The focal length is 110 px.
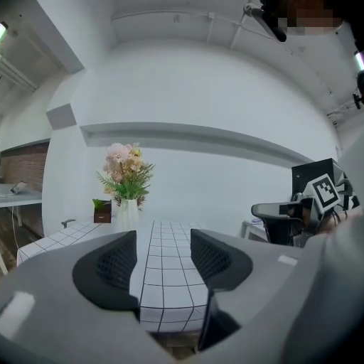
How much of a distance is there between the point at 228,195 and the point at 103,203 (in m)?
0.948

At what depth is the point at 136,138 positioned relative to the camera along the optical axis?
2.709ft

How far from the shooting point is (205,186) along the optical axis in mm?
882

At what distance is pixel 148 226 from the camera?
1.965ft

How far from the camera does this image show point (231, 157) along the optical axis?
922 millimetres

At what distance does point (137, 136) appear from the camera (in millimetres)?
827

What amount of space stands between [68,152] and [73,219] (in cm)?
56.8

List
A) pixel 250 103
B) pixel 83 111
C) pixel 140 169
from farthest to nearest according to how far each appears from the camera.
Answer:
pixel 250 103, pixel 83 111, pixel 140 169

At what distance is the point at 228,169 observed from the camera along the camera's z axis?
2.997ft

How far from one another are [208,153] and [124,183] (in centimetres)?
77.4

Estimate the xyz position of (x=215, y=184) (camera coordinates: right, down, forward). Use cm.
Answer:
(28.3, 2.1, 89.4)

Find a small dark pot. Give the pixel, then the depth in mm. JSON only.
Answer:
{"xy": [102, 210], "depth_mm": 522}

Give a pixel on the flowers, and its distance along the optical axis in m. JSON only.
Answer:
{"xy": [126, 171], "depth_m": 0.282}

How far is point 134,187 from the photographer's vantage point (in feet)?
0.946

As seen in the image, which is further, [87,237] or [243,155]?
[243,155]

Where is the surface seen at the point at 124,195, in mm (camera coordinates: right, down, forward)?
(-166, 41, 279)

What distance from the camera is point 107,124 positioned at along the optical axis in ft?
2.174

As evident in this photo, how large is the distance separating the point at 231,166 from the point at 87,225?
1119 mm
